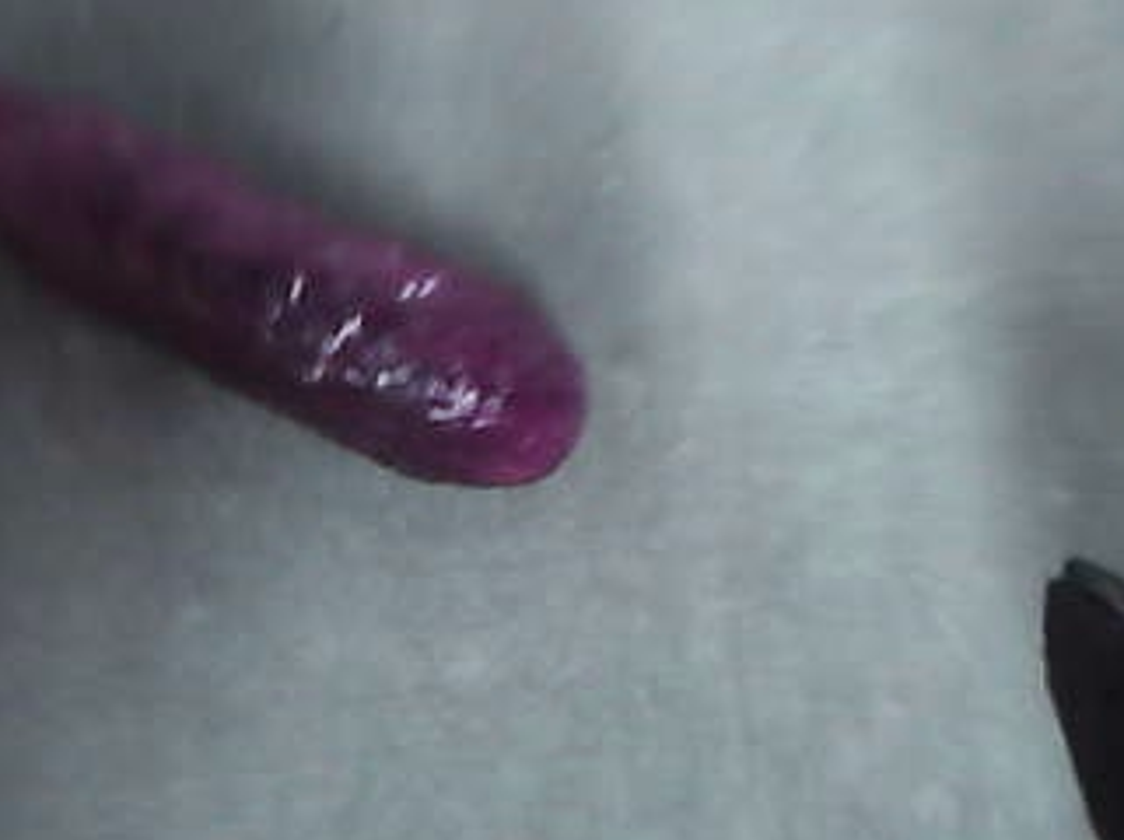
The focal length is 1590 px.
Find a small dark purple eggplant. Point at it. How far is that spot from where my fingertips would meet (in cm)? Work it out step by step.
Where the fingertips would meet: pixel (516, 621), depth ~ 13.3 cm
Small dark purple eggplant: pixel (215, 264), depth ~ 30.4 cm
Forward = object depth - fingertip depth = 30.4 - 13.3 = 17.1 cm
Right of the fingertips ~ -5.8 cm
Down from the fingertips ~ -3.4 cm
Straight-line distance = sqrt(forward**2 + right**2 + down**2) = sqrt(17.1**2 + (-5.8)**2 + (-3.4)**2) = 18.4 cm
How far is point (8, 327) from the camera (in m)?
0.32
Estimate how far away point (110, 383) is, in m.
0.33
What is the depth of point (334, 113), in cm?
36.2
